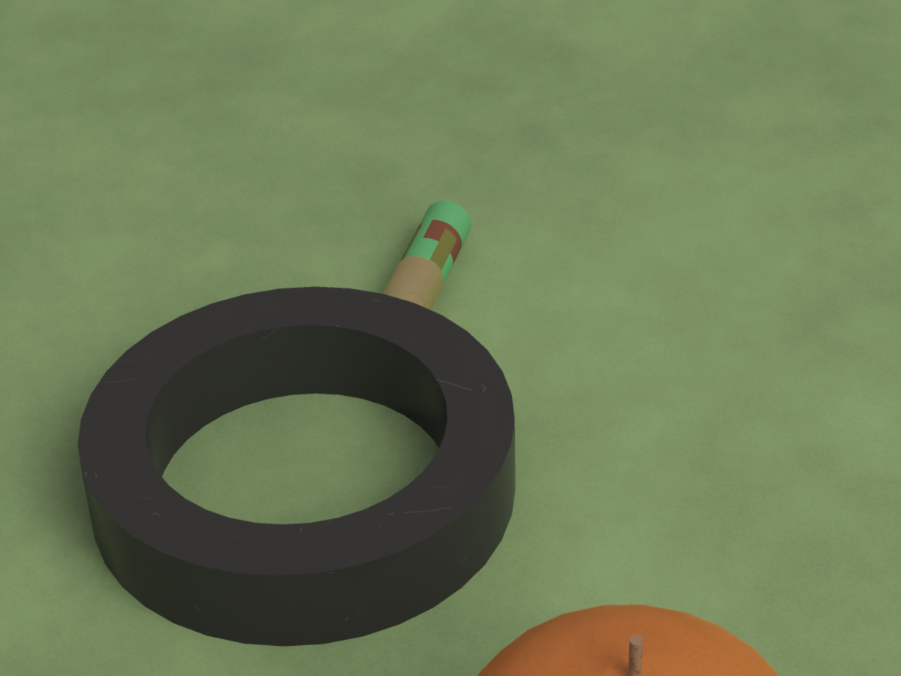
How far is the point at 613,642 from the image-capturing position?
0.39 meters

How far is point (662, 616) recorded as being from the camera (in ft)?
1.31

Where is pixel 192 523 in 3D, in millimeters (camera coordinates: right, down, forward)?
(-61, 44, 483)

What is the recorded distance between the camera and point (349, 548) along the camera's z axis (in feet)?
1.56

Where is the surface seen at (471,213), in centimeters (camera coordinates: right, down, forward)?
(0.6, -3.8, 62.1)

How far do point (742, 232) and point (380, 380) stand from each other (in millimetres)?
131

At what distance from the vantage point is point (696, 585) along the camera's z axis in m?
0.50

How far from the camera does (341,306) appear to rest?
0.55 metres

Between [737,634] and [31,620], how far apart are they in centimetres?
17.0

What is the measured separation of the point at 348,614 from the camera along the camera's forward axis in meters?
0.48

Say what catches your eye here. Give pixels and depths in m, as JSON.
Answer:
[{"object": "battery", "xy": [430, 255], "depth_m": 0.582}]

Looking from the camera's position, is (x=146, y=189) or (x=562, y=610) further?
(x=146, y=189)

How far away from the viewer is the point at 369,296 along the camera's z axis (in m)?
0.55

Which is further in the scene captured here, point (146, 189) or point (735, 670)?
point (146, 189)

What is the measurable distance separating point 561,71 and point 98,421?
9.42 inches

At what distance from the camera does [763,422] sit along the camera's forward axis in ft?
1.78

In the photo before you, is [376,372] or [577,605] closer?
[577,605]

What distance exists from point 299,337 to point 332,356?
0.01m
